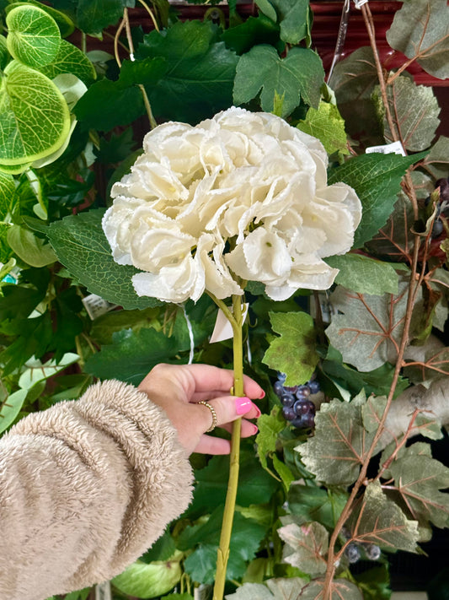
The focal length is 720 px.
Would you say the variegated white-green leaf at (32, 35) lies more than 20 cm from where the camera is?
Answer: Yes
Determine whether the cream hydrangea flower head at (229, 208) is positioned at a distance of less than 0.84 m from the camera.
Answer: Yes
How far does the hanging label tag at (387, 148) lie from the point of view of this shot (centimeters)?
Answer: 62.7 cm
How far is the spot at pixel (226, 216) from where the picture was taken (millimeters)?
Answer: 489 mm
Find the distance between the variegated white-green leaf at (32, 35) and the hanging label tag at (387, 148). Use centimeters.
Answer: 31.2 cm
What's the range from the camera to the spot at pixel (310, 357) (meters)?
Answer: 0.658 m
